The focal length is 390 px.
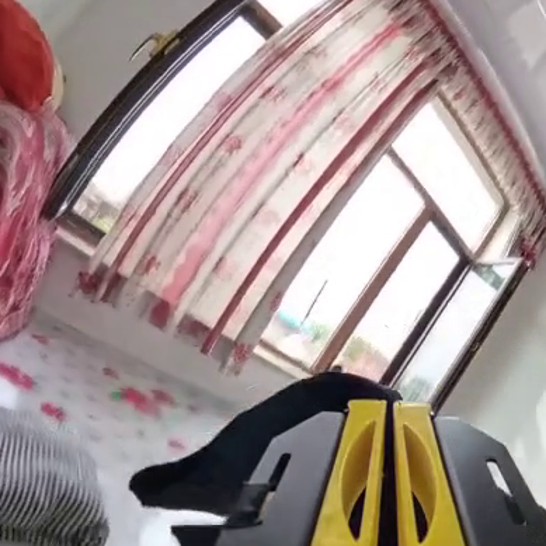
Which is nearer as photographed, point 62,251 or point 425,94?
point 62,251

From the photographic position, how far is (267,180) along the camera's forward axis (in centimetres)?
202.5

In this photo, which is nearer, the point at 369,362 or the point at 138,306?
the point at 138,306

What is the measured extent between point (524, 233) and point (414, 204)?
38.25 inches

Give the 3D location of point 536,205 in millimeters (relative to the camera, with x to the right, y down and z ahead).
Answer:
(2008, -671, 2726)

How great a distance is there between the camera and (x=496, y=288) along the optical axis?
2.666 meters

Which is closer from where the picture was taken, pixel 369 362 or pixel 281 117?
pixel 281 117

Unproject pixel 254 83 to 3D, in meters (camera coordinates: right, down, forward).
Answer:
(-0.130, -0.912, 1.897)

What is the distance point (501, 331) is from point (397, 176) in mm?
1433

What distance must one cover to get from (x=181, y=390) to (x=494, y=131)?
255.2 cm

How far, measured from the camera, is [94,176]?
2.031 meters

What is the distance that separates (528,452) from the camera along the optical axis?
2.051 meters

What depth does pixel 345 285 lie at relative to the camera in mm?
2625

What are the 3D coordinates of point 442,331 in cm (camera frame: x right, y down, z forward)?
(128.1, 41.0, 281.1)

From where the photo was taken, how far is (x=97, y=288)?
1871 mm

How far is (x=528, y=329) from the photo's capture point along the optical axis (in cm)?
254.4

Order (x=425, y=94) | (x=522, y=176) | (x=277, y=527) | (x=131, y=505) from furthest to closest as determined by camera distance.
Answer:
(x=522, y=176)
(x=425, y=94)
(x=131, y=505)
(x=277, y=527)

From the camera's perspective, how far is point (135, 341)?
6.487 feet

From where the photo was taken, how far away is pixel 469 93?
2317 millimetres

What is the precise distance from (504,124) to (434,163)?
1.925 feet

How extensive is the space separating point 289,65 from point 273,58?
8.9 centimetres

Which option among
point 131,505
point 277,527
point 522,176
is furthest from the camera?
point 522,176

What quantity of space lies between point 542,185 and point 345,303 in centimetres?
181.0
